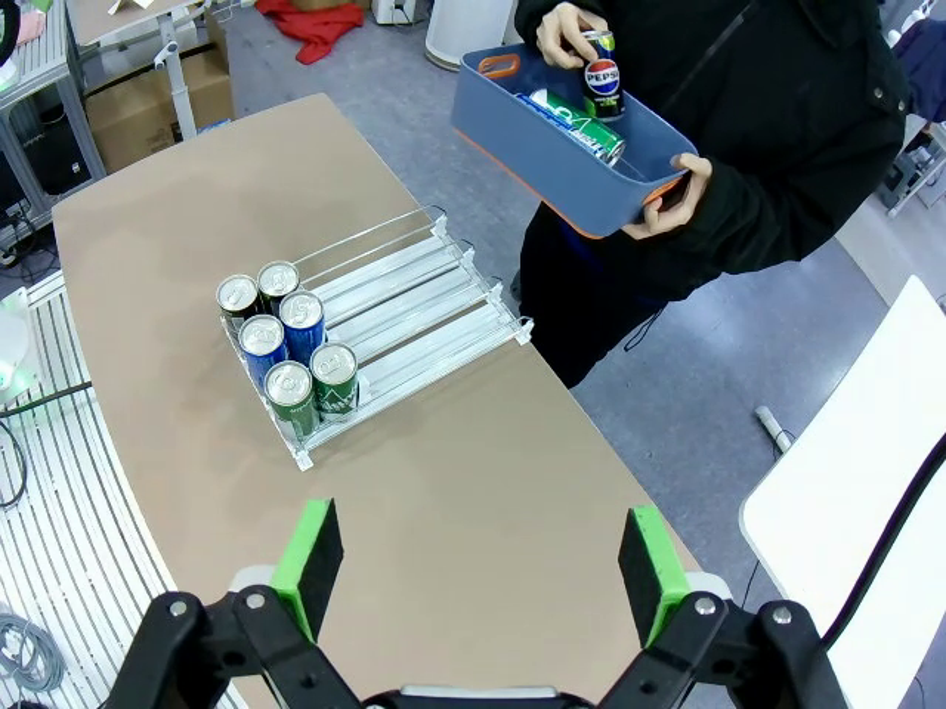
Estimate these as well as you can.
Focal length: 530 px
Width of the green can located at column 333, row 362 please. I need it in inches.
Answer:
1.8 inches
